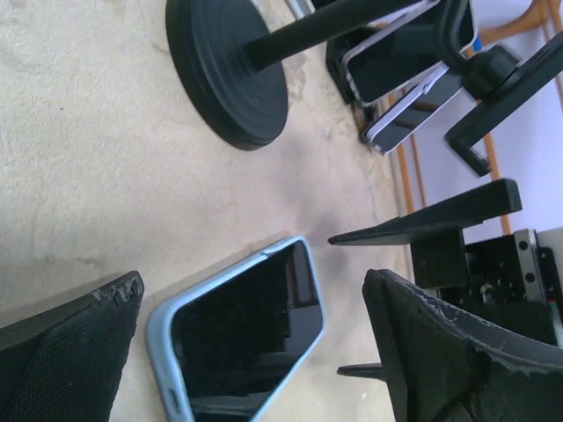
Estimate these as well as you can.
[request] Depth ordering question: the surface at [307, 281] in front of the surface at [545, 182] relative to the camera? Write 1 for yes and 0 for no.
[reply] 1
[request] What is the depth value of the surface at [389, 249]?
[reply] 21.1 inches
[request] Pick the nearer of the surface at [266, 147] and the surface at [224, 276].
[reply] The surface at [224, 276]
